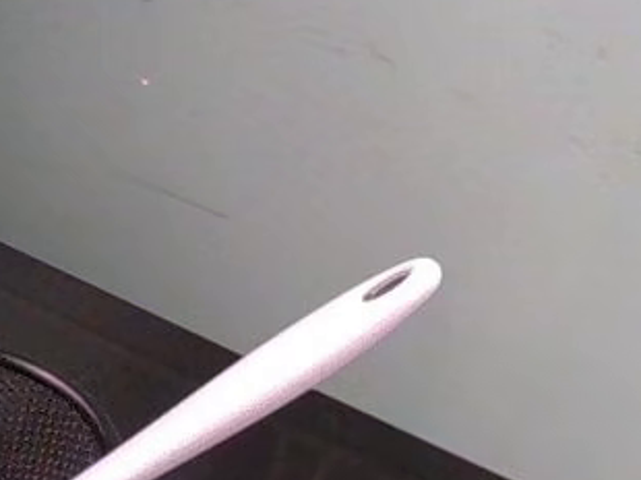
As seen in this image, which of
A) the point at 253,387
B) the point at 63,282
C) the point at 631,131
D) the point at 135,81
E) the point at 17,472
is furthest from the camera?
the point at 135,81

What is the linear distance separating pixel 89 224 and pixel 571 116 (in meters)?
0.46

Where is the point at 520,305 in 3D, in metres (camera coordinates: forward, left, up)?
(0.719, -0.172, -0.058)

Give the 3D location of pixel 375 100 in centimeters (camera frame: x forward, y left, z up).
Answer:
(69.8, -4.5, 11.6)

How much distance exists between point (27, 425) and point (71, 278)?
24.3 centimetres

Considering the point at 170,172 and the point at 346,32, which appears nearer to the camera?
the point at 346,32

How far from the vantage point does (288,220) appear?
29.43 inches

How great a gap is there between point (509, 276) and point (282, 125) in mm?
237

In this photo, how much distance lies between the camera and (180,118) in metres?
0.74

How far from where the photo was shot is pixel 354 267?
0.75m

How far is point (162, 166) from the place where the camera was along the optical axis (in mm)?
762

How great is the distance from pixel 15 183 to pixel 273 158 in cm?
27.6

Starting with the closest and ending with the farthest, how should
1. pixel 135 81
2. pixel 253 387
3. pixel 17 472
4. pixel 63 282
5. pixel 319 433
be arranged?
pixel 253 387 < pixel 17 472 < pixel 319 433 < pixel 63 282 < pixel 135 81

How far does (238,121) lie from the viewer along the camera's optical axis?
73.1 centimetres

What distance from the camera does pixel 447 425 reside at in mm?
770

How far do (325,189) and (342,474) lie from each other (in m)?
0.39

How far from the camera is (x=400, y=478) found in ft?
1.27

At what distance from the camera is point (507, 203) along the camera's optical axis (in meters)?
0.70

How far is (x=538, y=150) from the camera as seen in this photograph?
67.8cm

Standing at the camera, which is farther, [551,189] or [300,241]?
[300,241]

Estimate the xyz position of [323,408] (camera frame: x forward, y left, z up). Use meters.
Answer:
(0.417, -0.001, -0.087)

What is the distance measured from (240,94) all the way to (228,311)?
209mm

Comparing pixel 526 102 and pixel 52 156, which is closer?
pixel 526 102
